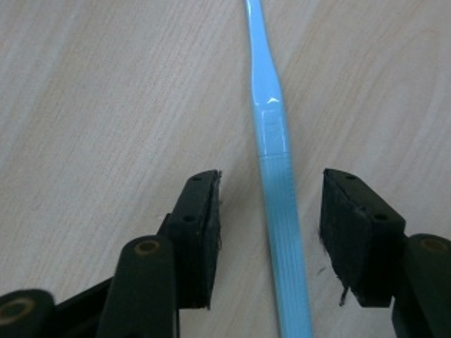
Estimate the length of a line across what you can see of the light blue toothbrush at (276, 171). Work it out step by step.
Actual size: about 1.2 cm
Edges: (261, 173), (291, 170)
Size in pixels = sqrt((291 - 261)^2 + (173 - 170)^2) = 30 px
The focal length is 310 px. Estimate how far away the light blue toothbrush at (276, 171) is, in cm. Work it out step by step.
Depth = focal length * actual size / size in pixels = 310 * 1.2 / 30 = 12.4 cm
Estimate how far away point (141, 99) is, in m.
0.122
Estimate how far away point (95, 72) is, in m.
0.120
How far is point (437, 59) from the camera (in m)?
0.127
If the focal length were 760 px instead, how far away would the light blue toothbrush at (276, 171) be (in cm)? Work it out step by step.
Depth = focal length * actual size / size in pixels = 760 * 1.2 / 30 = 30.4 cm
